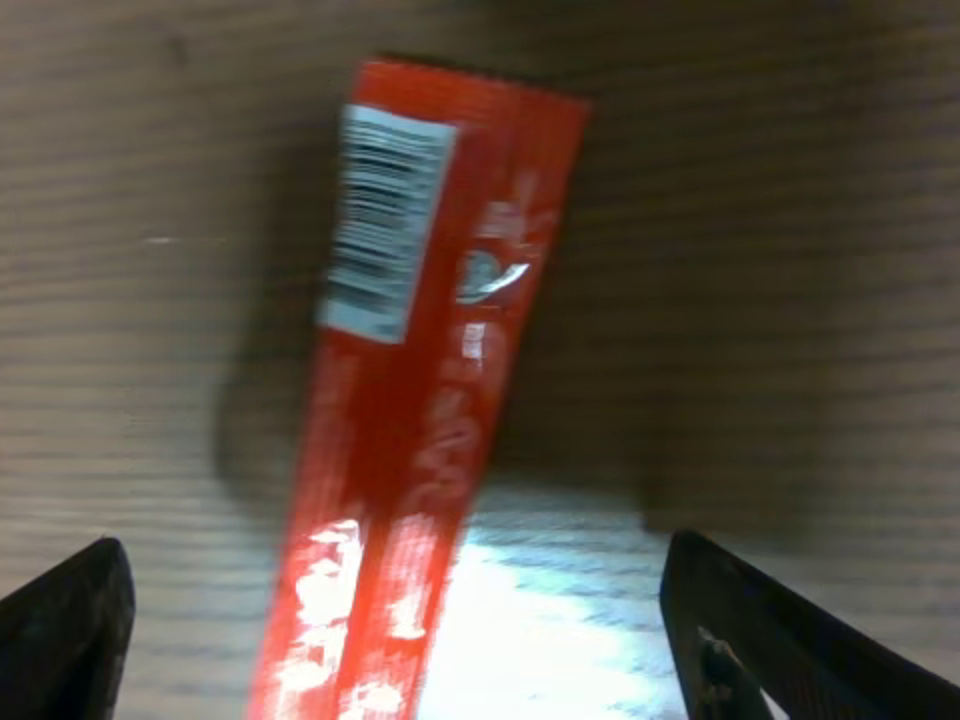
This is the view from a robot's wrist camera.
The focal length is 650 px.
Vertical offset of the packet located at x=461, y=141 w.r.t. gripper axis, tool frame.
1) 6.0 centimetres up
2) 6.0 centimetres down
1) 6.0 centimetres up

left or right of the jaws: the packet located at x=461, y=141
1) right
2) left
1) right

The packet located at x=461, y=141: how far in front of the fingers, along the direction the hand points?
1) 6.7 centimetres
2) 3.4 centimetres
3) 1.7 centimetres
4) 13.2 centimetres
2) 3.4 centimetres

